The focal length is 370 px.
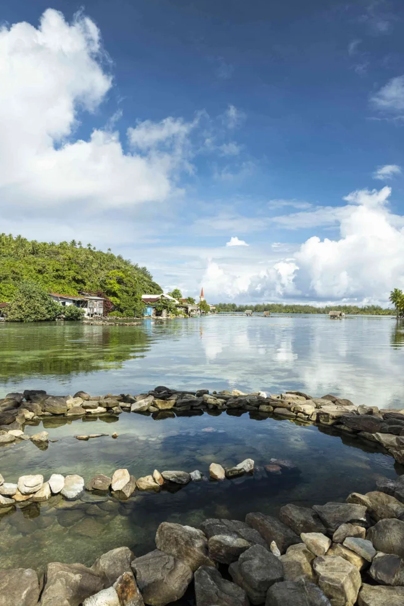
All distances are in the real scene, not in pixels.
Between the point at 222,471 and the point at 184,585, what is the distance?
2.52m

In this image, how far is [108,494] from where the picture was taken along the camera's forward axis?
17.8 feet

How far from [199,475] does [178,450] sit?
4.75 feet

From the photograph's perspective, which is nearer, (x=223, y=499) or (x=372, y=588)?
(x=372, y=588)

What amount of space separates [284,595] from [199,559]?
101 centimetres

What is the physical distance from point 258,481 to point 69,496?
2895 mm

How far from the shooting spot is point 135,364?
18.0 m

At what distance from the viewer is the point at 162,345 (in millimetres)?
27512

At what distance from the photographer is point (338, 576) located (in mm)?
3413

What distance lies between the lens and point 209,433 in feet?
27.5

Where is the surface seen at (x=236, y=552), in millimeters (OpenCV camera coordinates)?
(361, 2624, 3858)

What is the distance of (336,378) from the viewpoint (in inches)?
587

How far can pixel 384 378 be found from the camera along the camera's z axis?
15045mm

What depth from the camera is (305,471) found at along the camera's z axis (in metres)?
6.39

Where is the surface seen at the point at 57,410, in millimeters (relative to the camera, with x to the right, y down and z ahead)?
(-3697, 2759, 9421)

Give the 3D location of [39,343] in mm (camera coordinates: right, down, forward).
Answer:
(-11581, 2905, 26232)

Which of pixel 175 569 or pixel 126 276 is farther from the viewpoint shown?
pixel 126 276

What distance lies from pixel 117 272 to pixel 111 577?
69.6m

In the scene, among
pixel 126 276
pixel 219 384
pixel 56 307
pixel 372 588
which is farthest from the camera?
pixel 126 276

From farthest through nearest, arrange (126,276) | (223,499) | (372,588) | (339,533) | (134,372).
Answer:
(126,276) → (134,372) → (223,499) → (339,533) → (372,588)

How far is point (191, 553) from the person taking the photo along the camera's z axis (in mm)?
3896

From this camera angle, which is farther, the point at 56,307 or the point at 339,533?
the point at 56,307

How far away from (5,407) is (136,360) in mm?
10372
